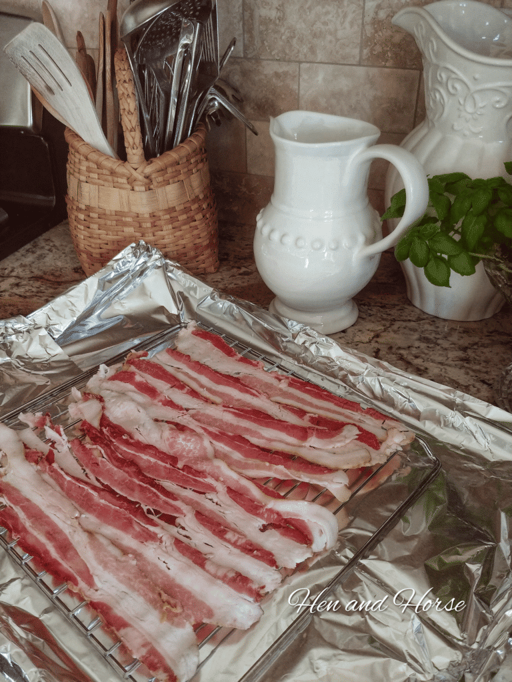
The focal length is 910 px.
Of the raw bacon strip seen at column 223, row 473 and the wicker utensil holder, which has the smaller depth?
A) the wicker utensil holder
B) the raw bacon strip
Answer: B)
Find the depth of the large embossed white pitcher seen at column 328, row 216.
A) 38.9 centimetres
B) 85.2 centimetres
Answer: B)
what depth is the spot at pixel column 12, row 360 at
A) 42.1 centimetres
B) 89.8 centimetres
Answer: B)
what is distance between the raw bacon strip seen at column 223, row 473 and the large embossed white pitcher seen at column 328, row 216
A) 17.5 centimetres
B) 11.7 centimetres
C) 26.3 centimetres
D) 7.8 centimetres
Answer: C)
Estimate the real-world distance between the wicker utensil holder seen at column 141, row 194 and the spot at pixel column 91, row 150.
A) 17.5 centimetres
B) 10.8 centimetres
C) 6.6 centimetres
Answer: C)
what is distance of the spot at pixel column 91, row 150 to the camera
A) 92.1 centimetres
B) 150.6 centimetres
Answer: A)
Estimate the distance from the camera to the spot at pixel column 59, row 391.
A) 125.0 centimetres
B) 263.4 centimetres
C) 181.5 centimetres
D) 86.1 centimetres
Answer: D)
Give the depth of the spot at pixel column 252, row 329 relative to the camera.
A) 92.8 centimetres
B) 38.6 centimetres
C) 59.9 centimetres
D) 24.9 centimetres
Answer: A)
